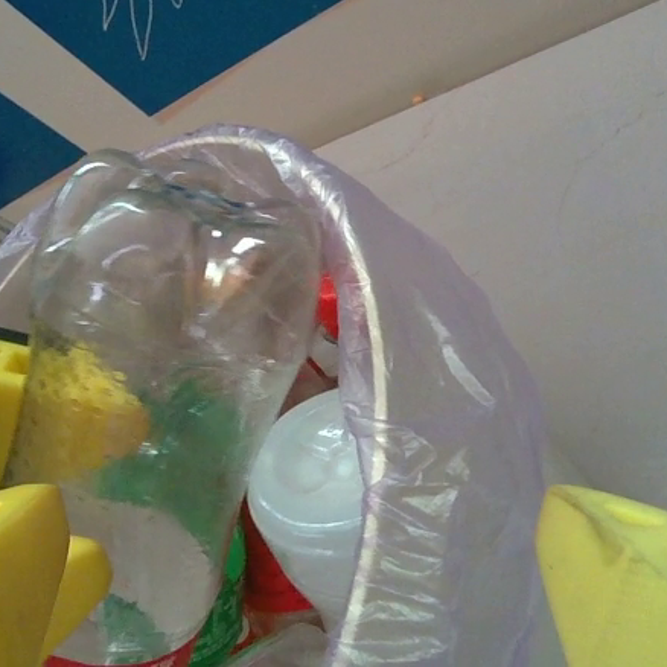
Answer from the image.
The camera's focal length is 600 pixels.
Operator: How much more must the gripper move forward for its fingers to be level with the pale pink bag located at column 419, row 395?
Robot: 3.5 centimeters
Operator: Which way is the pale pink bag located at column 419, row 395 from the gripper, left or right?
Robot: Right
